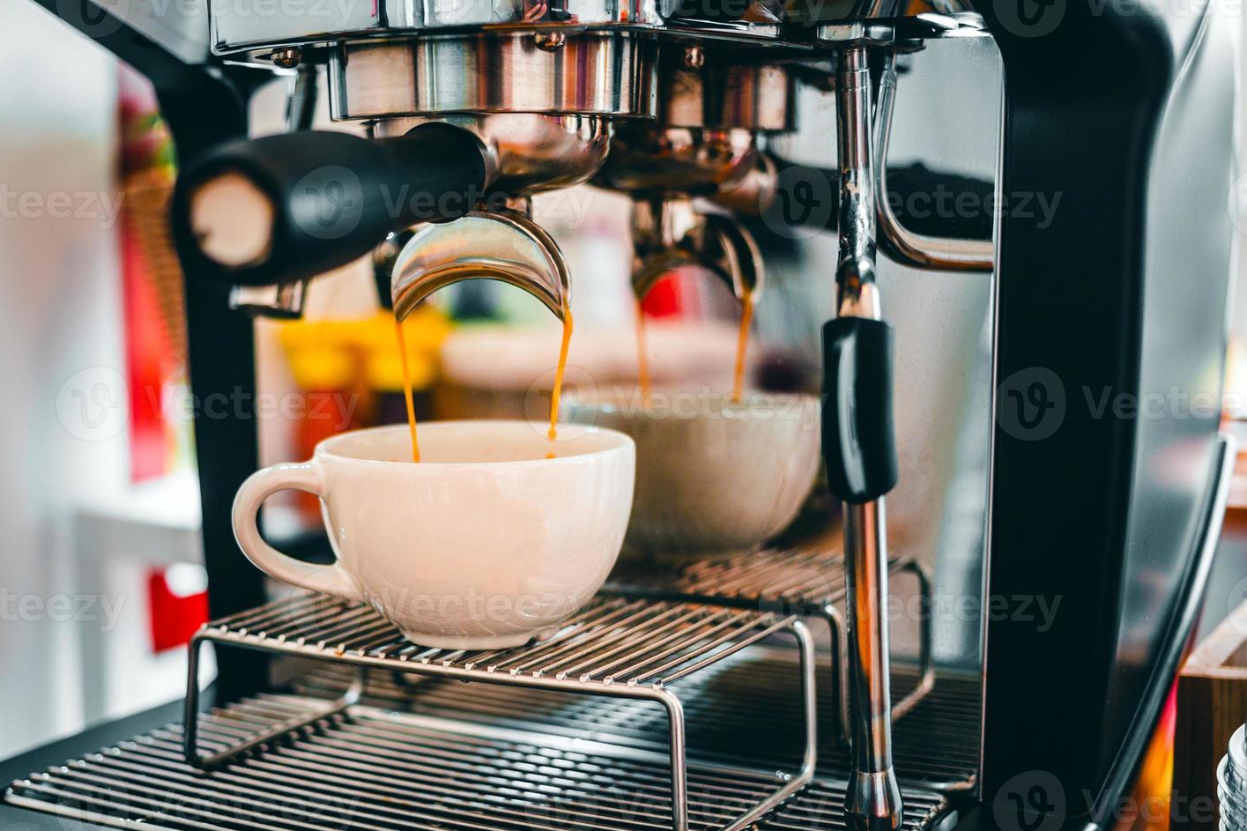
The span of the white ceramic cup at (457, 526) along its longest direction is 5 inches.
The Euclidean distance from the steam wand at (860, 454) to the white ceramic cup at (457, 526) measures 5 inches.
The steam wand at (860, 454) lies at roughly 23 inches from the camera.
